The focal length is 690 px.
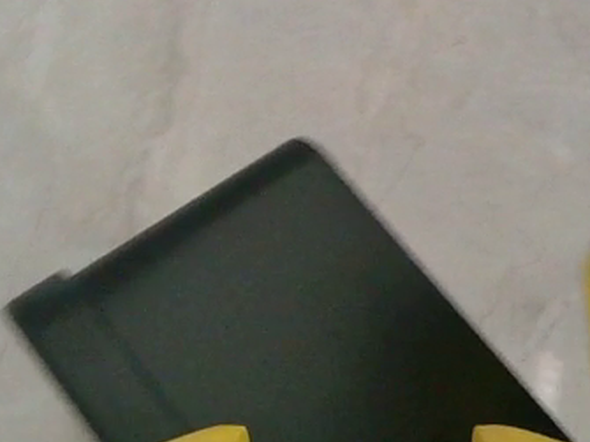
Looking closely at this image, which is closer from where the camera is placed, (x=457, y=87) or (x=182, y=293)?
(x=182, y=293)

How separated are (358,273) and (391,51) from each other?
0.276m

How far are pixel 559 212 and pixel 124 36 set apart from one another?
0.268 meters

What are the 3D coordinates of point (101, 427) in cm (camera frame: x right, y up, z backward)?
(-4.0, -4.2, -14.7)

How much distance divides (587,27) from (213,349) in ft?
1.328

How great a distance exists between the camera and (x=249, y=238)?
17.1cm

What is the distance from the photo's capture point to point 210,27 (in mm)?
401

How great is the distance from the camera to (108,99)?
37.3 cm

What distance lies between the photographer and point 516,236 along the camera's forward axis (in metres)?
0.385

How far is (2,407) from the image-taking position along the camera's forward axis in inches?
12.20

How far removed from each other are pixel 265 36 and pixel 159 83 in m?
0.070

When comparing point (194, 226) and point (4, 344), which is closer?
point (194, 226)

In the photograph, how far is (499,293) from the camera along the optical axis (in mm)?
371

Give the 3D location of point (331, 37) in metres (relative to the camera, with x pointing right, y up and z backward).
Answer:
(0.023, 0.110, -0.414)

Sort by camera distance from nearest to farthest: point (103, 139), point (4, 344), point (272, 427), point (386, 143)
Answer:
1. point (272, 427)
2. point (4, 344)
3. point (103, 139)
4. point (386, 143)

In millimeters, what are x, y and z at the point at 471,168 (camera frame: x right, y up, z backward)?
(103, 31, -397)

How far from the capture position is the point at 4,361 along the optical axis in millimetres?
317

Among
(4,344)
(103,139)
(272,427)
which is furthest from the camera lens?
(103,139)

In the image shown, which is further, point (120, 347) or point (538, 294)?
point (538, 294)

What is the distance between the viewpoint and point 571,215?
397 millimetres

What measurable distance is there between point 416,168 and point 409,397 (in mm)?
244

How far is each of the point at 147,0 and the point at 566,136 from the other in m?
0.265

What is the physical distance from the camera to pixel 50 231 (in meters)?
0.342
